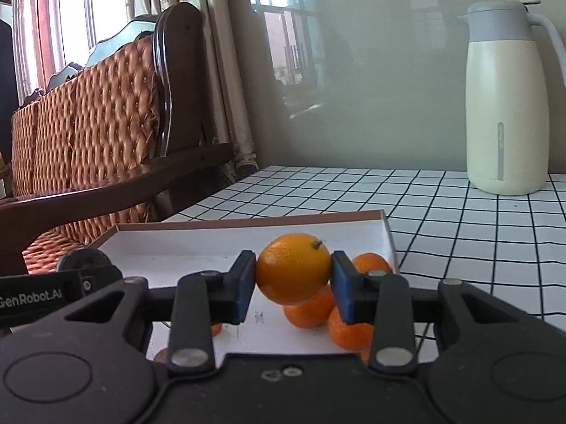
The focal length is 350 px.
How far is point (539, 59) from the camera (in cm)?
37.8
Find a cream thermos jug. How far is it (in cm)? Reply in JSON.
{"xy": [507, 109], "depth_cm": 39.6}
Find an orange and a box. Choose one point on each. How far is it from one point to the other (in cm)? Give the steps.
Orange: pixel (292, 268), depth ≈ 12.8 cm
Box: pixel (163, 252), depth ≈ 40.7 cm
Difference across the image ≈ 17.4 cm
Depth difference = 40.7 - 12.8 = 27.9 cm
Distance = √(difference across the image² + depth difference²) = √(17.4² + 27.9²) = 32.9 cm
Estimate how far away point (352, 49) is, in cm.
63.5
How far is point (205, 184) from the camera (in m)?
0.750
